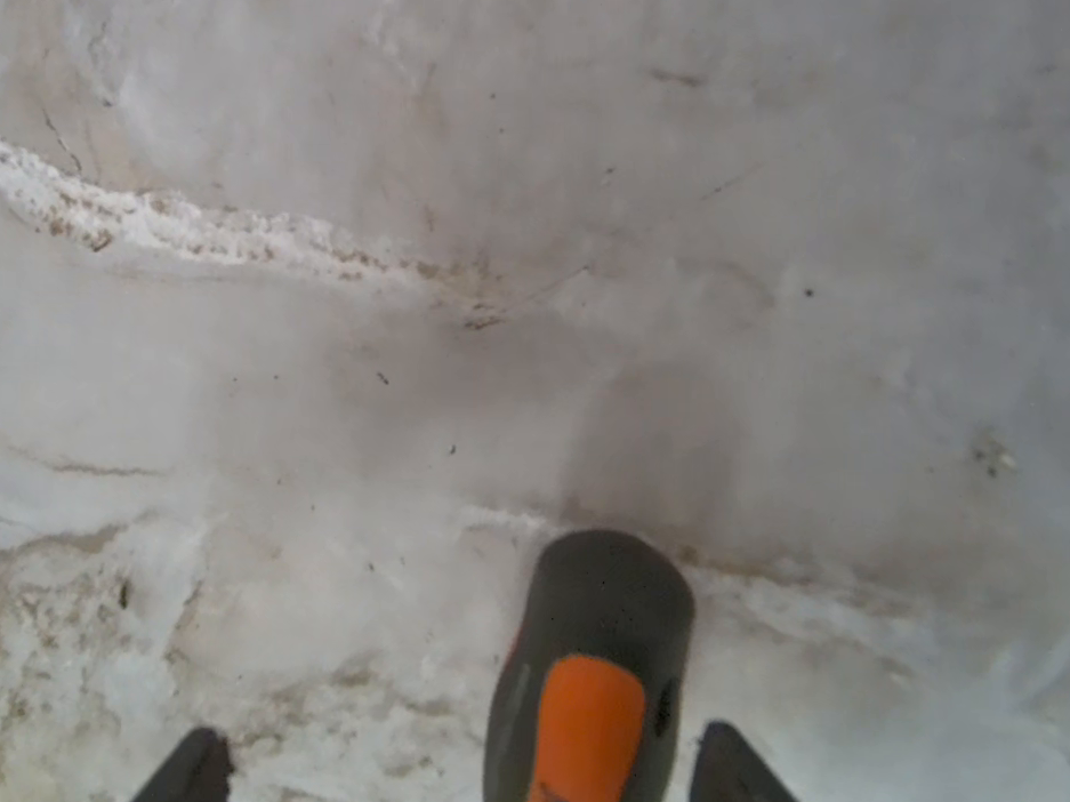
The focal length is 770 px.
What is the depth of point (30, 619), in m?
0.164
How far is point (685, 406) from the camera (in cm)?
11.6
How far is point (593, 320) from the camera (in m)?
0.121
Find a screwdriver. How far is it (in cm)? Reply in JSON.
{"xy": [580, 731], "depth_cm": 9.9}
